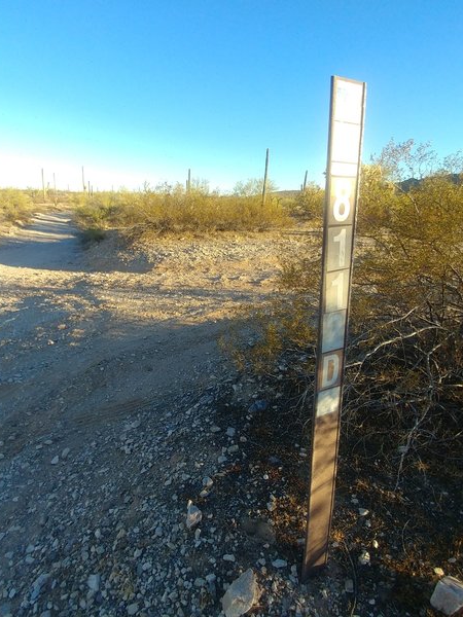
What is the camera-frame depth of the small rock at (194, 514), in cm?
241.8
